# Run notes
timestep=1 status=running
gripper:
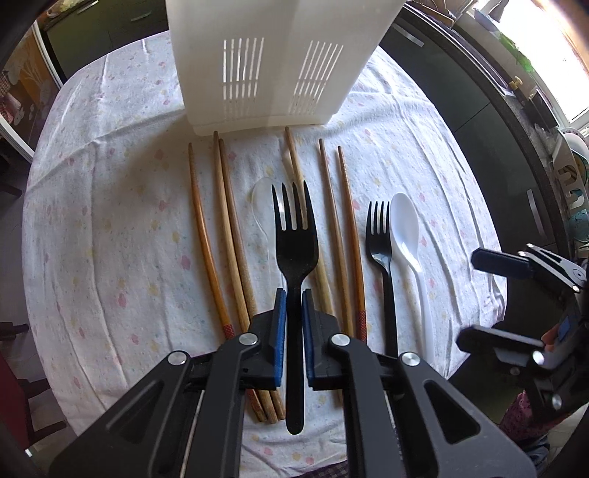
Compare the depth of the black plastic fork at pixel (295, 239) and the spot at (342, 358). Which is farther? black plastic fork at pixel (295, 239)
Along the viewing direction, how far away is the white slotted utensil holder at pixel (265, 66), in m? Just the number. 0.116
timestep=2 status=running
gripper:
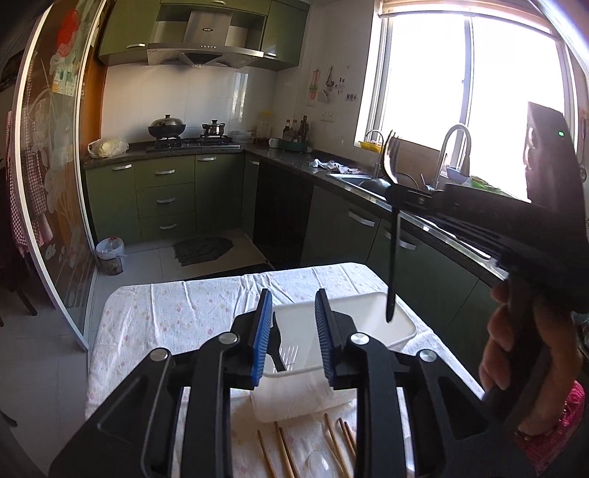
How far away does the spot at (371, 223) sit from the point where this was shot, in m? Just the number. 0.799
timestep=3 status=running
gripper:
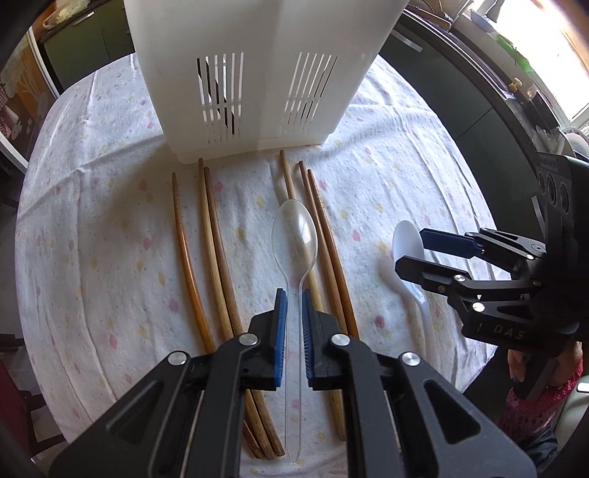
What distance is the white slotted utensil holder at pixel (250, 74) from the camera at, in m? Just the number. 0.097
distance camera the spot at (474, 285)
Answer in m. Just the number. 0.101
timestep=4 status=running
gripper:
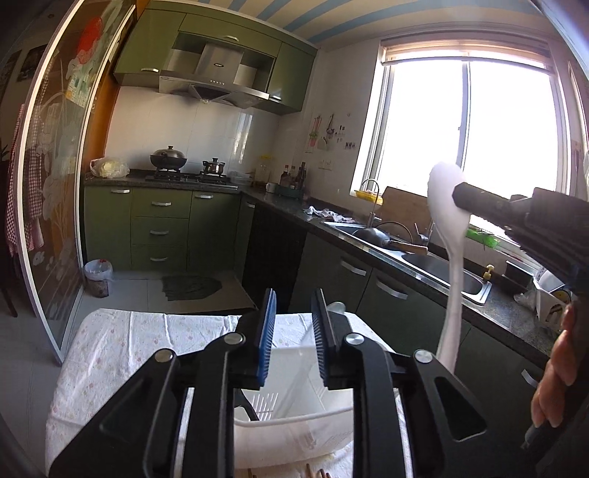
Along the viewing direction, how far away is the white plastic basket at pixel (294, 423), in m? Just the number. 0.103
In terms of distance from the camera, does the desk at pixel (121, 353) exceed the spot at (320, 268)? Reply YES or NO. NO
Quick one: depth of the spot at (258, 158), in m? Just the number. 2.299
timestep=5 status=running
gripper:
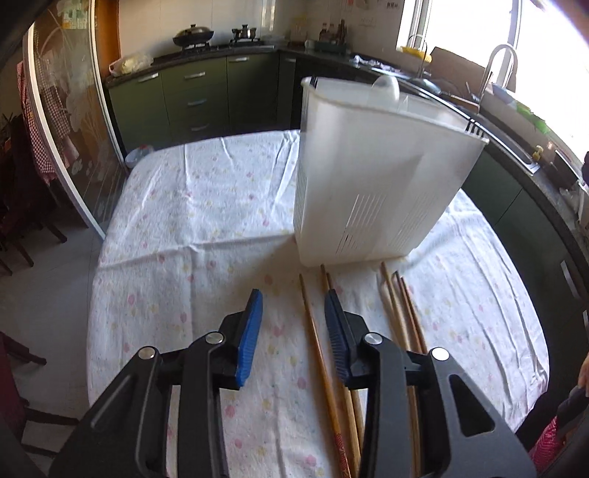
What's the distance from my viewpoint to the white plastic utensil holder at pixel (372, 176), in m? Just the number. 0.133
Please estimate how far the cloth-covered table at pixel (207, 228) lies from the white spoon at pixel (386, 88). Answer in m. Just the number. 0.226
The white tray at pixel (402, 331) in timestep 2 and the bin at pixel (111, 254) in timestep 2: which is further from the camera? bin
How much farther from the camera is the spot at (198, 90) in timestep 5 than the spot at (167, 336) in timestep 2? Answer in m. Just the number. 0.964
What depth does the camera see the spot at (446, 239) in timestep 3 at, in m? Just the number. 0.161
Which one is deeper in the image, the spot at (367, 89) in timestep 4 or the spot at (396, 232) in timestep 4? spot at (367, 89) in timestep 4
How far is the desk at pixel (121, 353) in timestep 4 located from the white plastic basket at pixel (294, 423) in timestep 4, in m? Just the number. 0.299
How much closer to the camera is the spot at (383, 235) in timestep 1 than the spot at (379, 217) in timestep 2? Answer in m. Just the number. 0.586
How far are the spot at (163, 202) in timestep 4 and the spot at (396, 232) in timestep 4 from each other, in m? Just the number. 1.539
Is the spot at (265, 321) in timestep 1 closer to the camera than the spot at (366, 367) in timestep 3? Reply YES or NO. NO
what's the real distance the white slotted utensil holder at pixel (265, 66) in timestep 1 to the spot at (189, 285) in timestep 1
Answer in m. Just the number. 0.159
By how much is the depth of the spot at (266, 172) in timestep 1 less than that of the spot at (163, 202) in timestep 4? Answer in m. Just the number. 1.267
